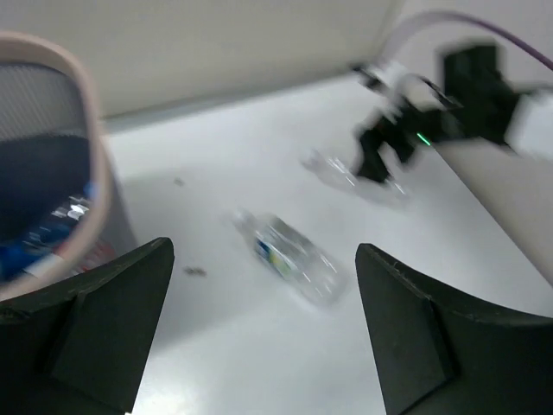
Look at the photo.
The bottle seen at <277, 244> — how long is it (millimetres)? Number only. 213
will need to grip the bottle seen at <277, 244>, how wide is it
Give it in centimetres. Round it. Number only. 7
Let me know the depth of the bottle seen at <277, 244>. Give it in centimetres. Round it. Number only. 49
